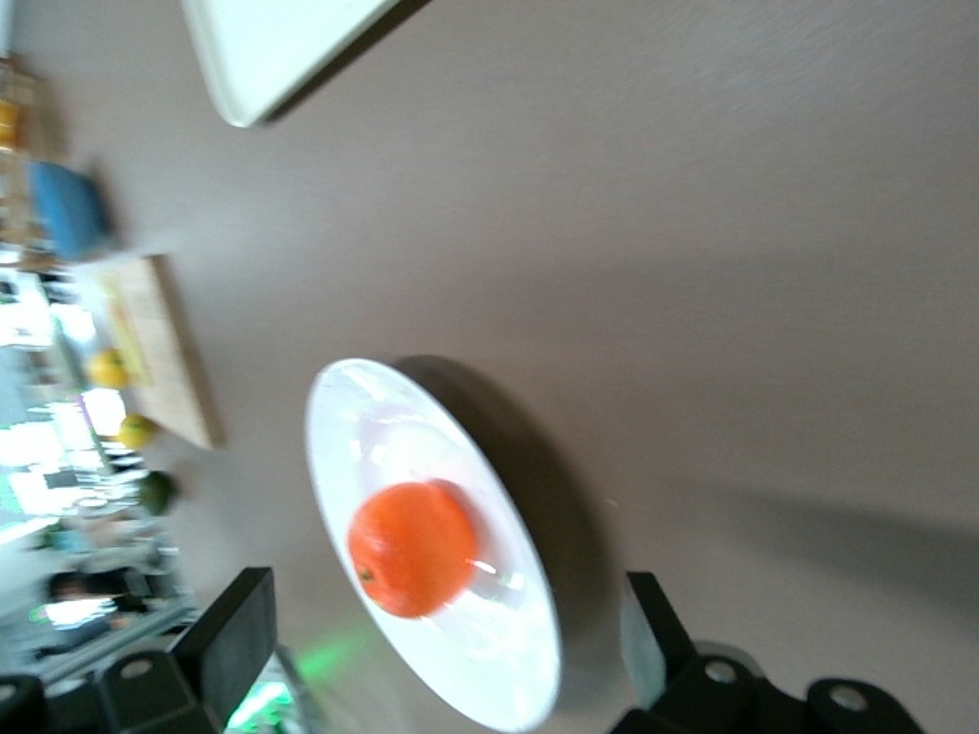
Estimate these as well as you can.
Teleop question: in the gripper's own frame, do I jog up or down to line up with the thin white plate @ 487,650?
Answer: down
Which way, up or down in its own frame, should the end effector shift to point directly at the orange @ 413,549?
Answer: down
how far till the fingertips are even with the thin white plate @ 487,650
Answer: 16.3cm
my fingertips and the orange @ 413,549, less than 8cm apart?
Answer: no
